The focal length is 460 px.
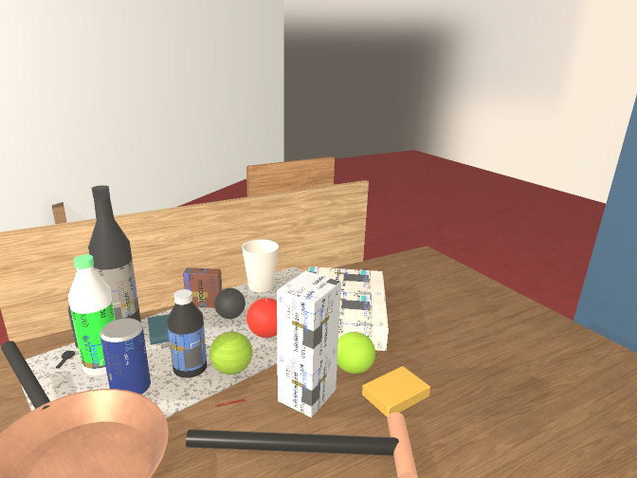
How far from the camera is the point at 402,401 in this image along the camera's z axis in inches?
29.67

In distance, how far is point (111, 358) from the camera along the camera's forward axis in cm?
72.2

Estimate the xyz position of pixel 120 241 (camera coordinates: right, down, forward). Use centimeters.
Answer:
(-37.8, 0.5, 86.9)

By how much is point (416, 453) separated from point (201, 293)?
1.837 ft

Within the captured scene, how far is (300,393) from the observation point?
2.415 feet

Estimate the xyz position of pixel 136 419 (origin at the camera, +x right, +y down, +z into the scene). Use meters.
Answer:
(-0.279, 0.277, 0.698)

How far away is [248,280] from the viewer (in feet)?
3.627

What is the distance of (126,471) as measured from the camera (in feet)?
2.051

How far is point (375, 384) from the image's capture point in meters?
0.788

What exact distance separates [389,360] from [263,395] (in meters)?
0.250

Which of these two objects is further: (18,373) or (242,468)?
(18,373)

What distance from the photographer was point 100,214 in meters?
0.845

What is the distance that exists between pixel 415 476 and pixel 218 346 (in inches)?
14.73

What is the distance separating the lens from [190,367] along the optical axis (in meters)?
0.806

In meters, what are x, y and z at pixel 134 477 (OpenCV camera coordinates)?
(-0.251, 0.324, 0.617)

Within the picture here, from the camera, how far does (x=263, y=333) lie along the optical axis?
903 mm

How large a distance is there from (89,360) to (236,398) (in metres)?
0.271

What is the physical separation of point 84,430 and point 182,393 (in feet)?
0.508

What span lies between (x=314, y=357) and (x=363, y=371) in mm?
165
